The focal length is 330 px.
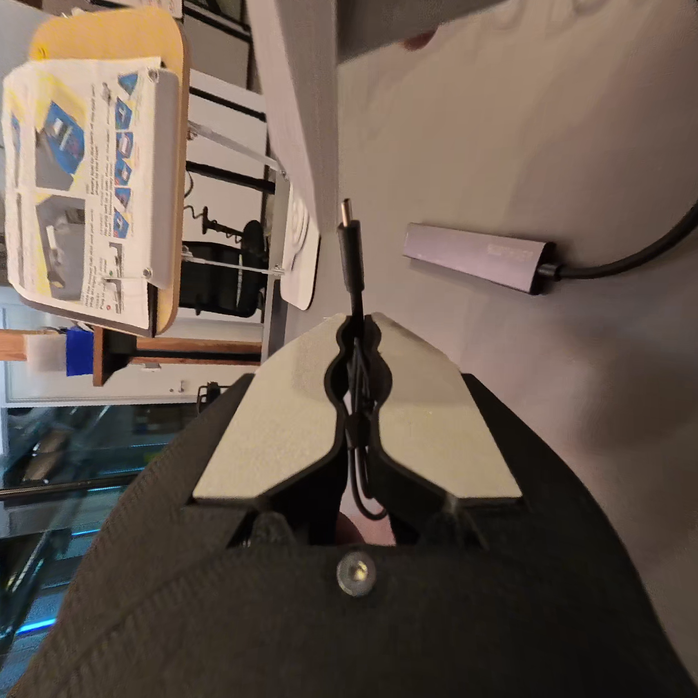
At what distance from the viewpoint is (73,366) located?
148.2 centimetres

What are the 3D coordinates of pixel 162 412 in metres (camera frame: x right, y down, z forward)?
(-2.378, 0.819, 4.328)

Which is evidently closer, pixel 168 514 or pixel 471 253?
pixel 168 514

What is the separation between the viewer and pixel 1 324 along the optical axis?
10.369 feet

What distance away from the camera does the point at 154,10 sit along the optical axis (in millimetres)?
332

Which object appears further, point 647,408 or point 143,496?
point 647,408

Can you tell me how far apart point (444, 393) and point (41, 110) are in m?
0.570

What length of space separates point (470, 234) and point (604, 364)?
0.086 meters

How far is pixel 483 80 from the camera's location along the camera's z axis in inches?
6.72

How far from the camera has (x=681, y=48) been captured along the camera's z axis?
0.098 metres

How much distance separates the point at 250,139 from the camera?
416.2 cm

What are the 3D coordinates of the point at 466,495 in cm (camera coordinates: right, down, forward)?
(2.3, 2.8, 6.3)

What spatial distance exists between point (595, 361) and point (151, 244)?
15.42 inches

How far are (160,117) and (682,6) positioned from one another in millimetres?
389

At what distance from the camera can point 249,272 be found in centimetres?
197.0

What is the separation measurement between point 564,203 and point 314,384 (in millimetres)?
125

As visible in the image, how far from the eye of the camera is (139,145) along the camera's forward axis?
352 millimetres

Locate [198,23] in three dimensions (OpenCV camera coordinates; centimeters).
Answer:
(-189.5, -414.0, 419.9)

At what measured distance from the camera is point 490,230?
0.536ft

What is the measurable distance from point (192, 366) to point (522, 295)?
13.969 feet

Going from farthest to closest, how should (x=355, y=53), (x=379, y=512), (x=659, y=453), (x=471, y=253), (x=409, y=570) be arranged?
1. (x=379, y=512)
2. (x=471, y=253)
3. (x=659, y=453)
4. (x=355, y=53)
5. (x=409, y=570)

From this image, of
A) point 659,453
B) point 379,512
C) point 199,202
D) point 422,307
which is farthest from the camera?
point 199,202

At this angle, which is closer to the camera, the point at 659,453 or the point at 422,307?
the point at 659,453
